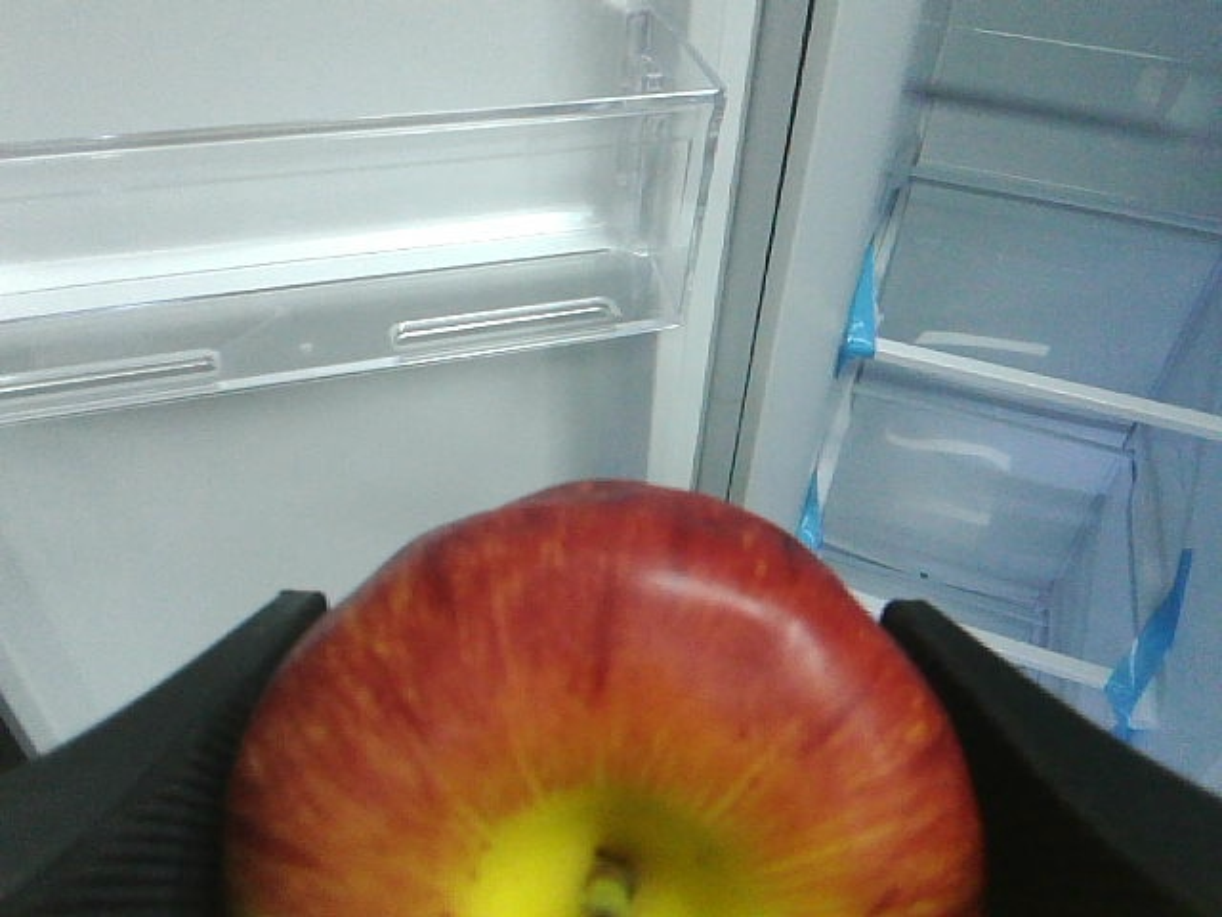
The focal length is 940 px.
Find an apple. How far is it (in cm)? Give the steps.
Pixel: (604, 698)
Edge pixels: (262, 699), (936, 699)
Size in the image = 936 - 262 = 674 px
Real size ~ 6.6 cm
Depth = focal length * real size / size in the image = 940 * 6.6 / 674 = 9.2 cm
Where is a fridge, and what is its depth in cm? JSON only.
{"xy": [854, 268], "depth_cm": 61.4}
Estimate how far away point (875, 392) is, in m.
1.047
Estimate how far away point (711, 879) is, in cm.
8.6
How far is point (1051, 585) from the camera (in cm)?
110.7
